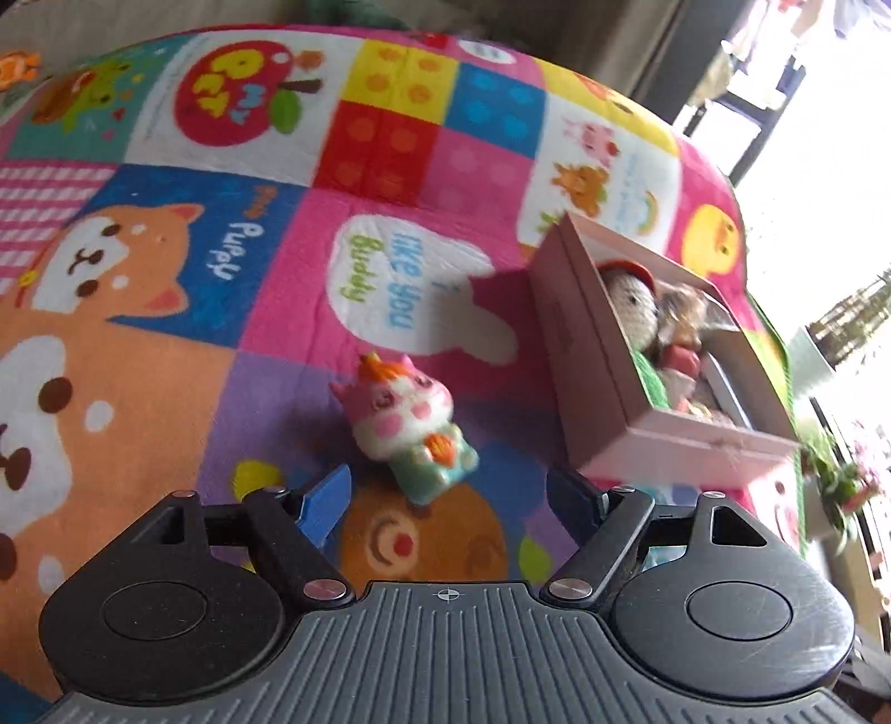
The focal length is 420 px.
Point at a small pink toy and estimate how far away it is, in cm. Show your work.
Position in the image: (397, 411)
Edges: (365, 454), (447, 390)
Span in the image = √((447 - 365)² + (454 - 390)²) = 104 px
Actual span ≈ 4.6 cm
Distance = focal length · actual span / span in the image = 420 · 4.6 / 104 = 18.6 cm
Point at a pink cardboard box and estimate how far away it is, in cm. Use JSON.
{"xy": [617, 436], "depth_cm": 20.5}
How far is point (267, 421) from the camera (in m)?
0.19
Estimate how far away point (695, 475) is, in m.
0.25
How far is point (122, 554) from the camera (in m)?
0.06
